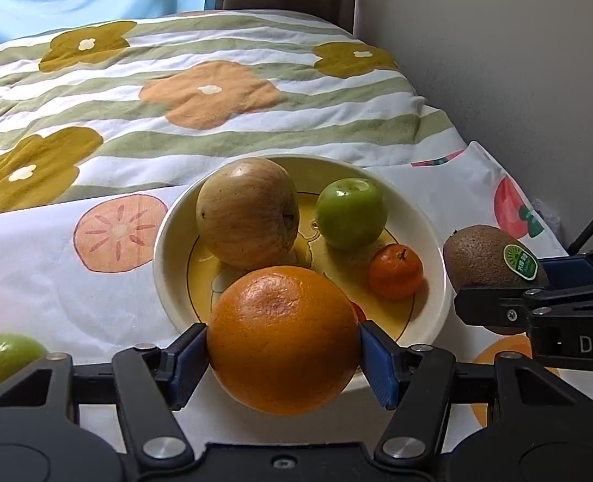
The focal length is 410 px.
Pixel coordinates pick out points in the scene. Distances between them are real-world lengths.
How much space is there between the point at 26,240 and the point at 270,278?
25.6cm

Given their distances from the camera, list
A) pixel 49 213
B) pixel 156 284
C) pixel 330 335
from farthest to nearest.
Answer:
pixel 49 213 > pixel 156 284 > pixel 330 335

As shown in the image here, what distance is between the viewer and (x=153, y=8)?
128.3 centimetres

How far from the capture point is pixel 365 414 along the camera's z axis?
0.23 meters

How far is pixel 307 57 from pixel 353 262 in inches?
31.88

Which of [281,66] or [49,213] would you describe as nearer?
[49,213]

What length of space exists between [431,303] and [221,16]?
1.10m

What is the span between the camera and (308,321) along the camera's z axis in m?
0.13

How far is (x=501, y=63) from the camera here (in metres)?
0.80

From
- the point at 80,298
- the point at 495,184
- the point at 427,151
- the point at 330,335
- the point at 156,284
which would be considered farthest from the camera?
the point at 427,151

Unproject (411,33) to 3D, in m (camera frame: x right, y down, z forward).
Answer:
(0.350, -0.619, 1.070)

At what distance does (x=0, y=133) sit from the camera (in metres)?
0.68

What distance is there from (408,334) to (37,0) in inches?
62.40

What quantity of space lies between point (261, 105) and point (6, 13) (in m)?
1.16

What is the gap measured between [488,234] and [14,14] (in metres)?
1.64

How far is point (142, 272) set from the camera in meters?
0.28

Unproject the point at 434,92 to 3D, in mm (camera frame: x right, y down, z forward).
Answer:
(395, -422, 1059)

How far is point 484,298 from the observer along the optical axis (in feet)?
0.54

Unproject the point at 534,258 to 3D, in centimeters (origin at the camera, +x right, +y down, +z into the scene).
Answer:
(11.8, 0.9, 17.7)

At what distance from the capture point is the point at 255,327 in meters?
0.13

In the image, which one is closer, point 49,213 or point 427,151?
point 49,213

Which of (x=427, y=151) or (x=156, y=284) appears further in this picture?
(x=427, y=151)

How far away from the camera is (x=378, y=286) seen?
0.27 metres
